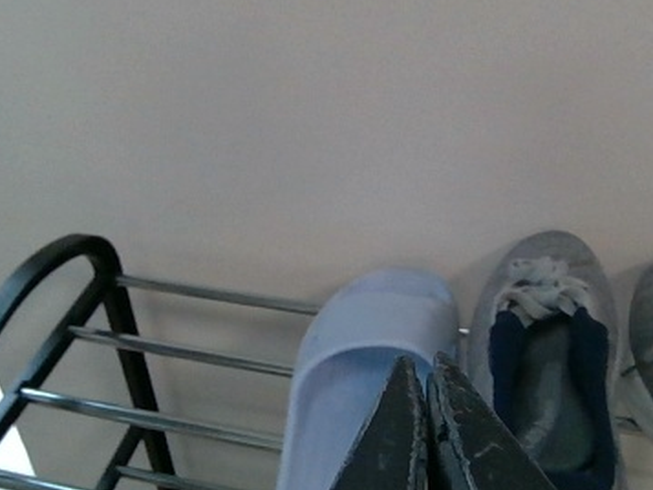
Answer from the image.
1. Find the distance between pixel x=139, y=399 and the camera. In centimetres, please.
65.4
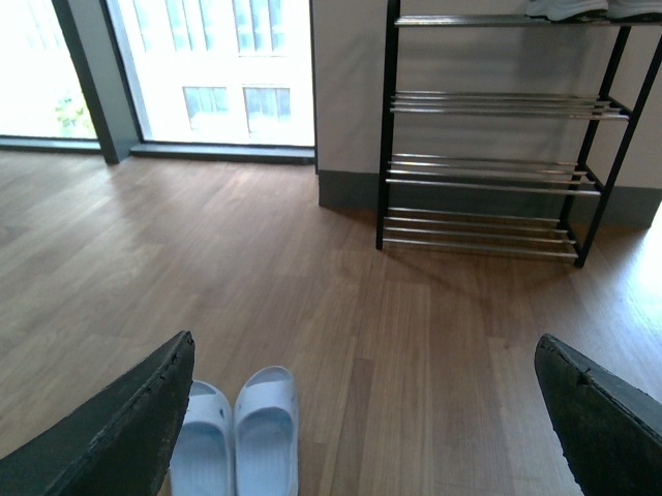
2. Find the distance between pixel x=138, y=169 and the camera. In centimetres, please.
153.3
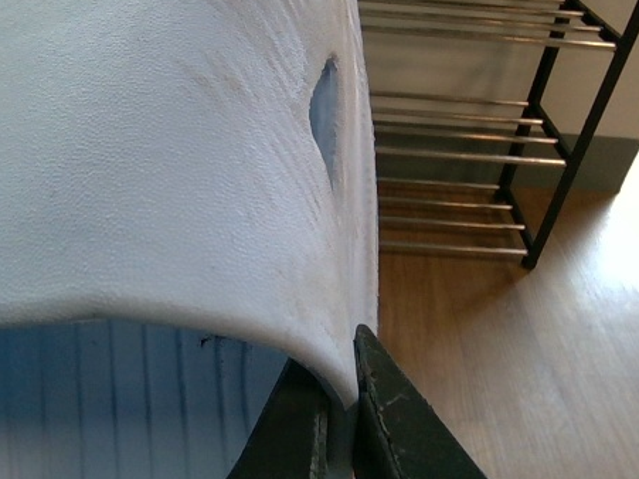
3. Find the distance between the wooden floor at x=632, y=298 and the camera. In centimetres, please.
86.1
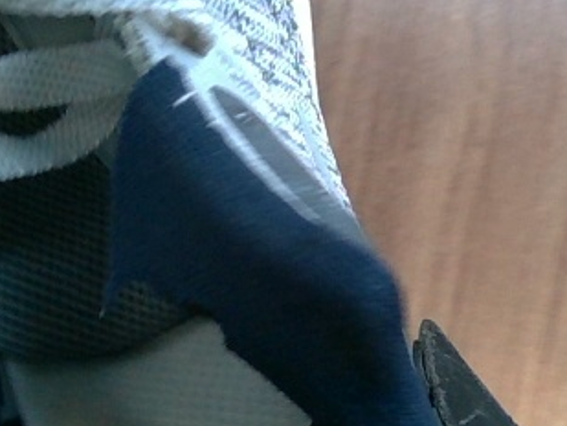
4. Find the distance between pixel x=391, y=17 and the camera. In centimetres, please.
19.0
